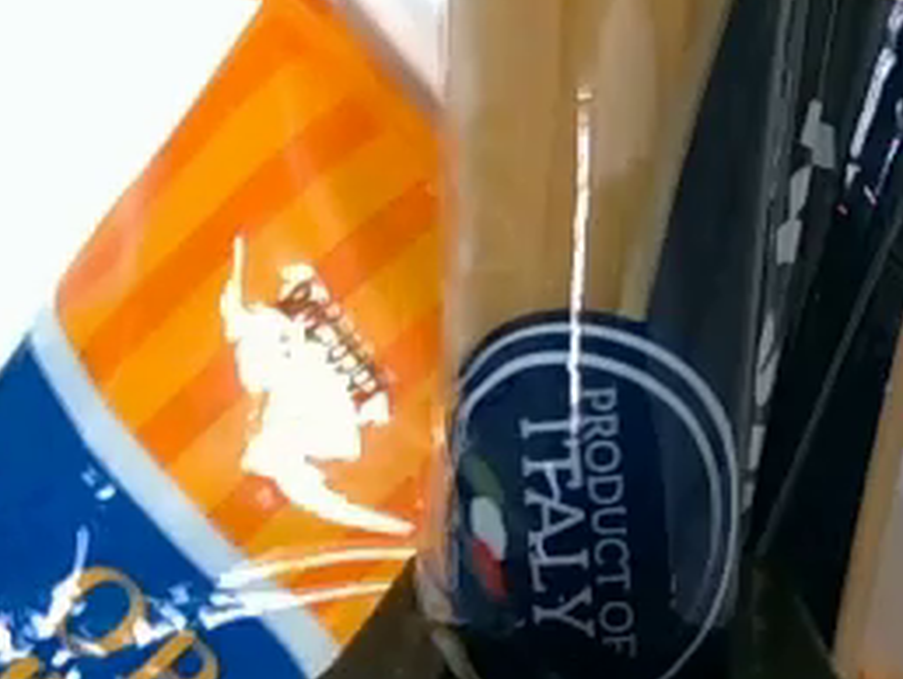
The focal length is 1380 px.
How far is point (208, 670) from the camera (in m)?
0.154
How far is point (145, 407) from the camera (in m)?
0.152
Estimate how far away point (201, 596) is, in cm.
15.3
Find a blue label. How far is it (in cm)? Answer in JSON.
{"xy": [593, 446], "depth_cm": 10.1}
